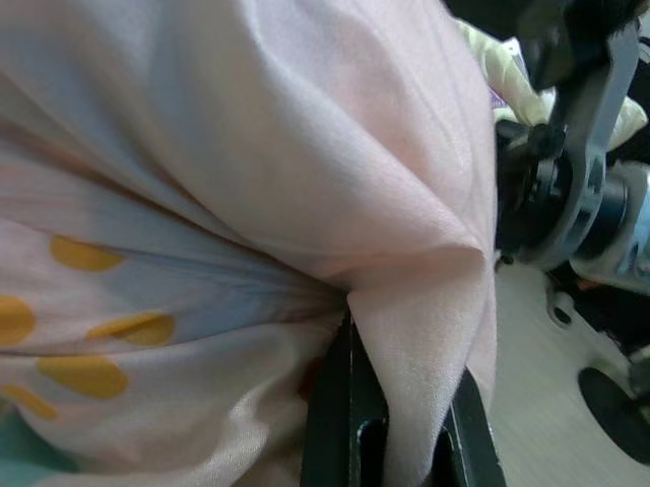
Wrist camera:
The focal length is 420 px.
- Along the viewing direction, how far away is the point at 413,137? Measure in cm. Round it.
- 7 cm
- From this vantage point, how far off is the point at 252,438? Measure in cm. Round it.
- 8 cm
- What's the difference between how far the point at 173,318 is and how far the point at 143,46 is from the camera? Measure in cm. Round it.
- 2 cm
